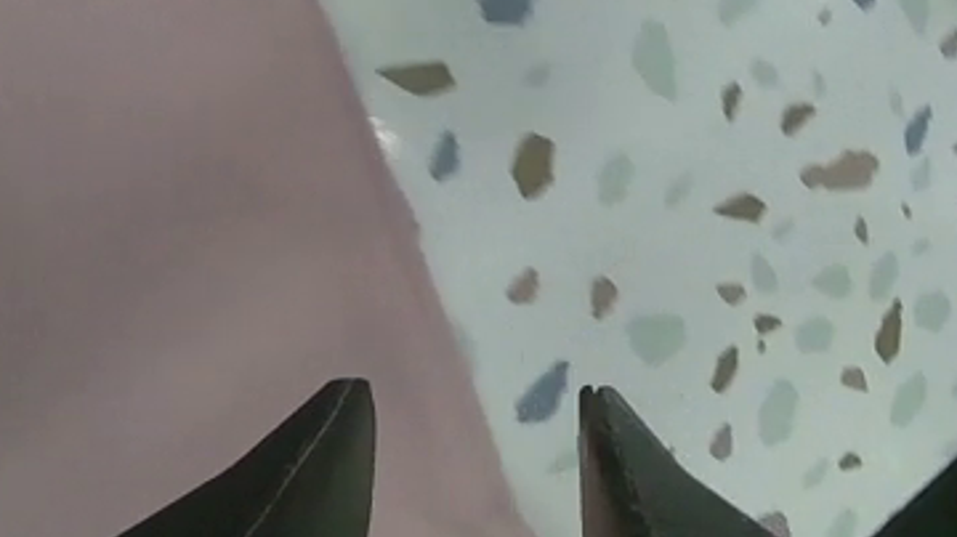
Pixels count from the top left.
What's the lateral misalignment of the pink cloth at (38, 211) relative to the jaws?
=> Left: 89 mm
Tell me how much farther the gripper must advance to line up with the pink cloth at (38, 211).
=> 60 mm
